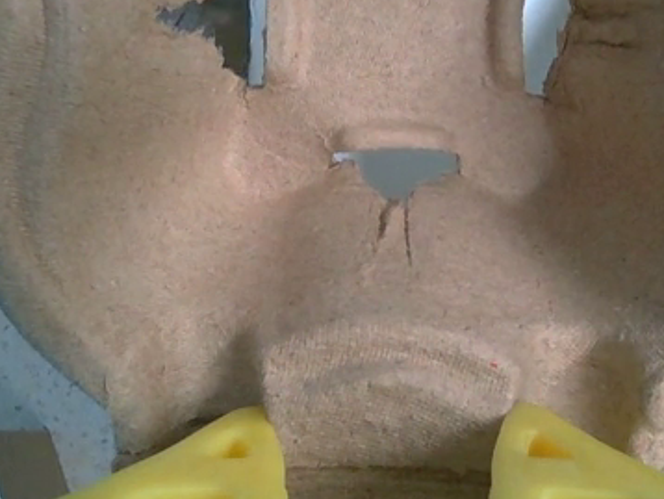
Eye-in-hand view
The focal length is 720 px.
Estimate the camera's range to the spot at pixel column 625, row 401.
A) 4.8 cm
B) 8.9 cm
B

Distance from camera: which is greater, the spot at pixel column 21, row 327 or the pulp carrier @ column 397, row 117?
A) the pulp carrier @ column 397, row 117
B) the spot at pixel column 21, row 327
A

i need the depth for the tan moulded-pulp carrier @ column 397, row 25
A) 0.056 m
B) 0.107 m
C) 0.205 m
B

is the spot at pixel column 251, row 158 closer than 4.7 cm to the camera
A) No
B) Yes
A

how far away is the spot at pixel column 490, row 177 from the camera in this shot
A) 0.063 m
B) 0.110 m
B

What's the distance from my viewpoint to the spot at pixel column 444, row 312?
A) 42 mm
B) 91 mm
B

